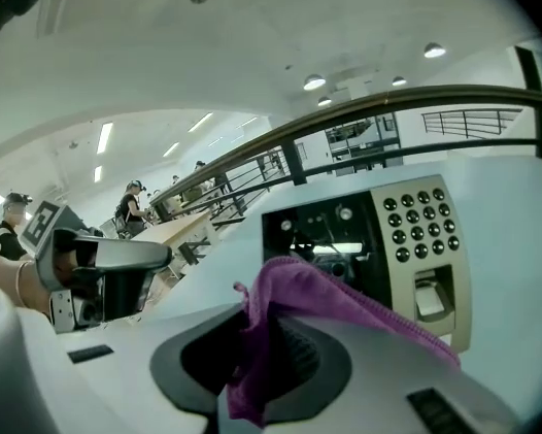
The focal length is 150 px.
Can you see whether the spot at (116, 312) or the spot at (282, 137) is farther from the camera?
spot at (282, 137)
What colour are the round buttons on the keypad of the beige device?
Black
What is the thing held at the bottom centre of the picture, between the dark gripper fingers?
A piece of cloth
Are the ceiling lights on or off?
The ceiling lights are on.
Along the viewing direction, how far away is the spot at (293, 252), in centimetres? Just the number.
11.9
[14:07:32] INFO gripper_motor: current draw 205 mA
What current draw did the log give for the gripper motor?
The log gave a current draw of 205 mA.
